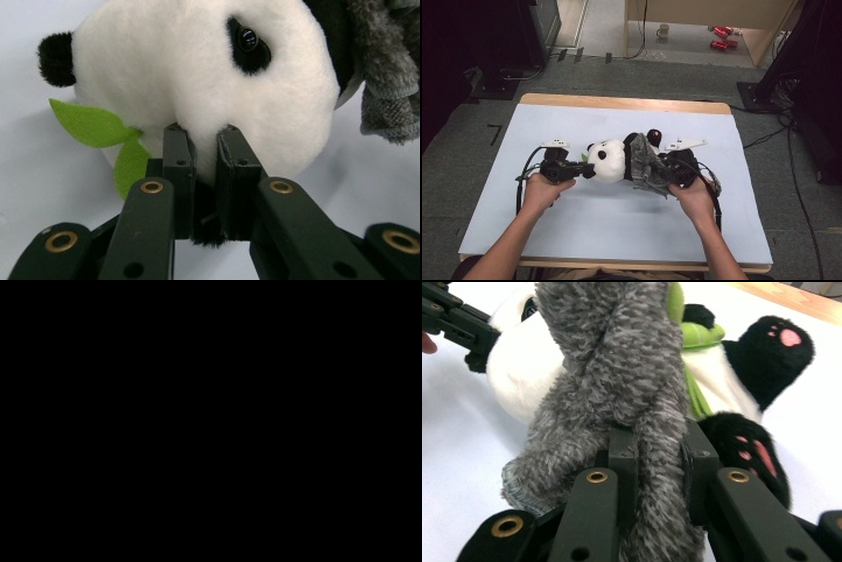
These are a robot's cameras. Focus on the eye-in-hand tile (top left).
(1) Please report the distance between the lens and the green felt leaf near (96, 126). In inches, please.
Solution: Approximately 4.9 inches
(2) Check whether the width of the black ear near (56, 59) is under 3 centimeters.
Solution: Yes
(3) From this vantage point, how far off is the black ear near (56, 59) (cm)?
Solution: Approximately 12.4 centimeters
